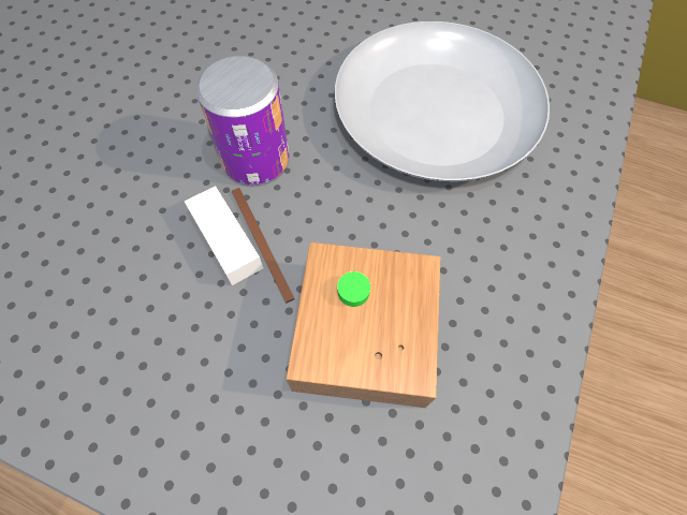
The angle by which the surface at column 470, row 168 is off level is 28°.
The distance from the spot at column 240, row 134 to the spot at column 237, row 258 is 113 millimeters.
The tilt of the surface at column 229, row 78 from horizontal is 0°.
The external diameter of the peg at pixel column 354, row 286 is 27 millimeters.
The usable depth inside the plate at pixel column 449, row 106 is 29 millimeters.
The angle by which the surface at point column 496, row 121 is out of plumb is 90°.
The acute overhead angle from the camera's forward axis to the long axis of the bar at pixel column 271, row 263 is 28°.
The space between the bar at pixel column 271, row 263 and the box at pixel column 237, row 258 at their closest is 5 millimeters.
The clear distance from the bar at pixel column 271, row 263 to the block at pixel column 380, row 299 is 12 millimeters.
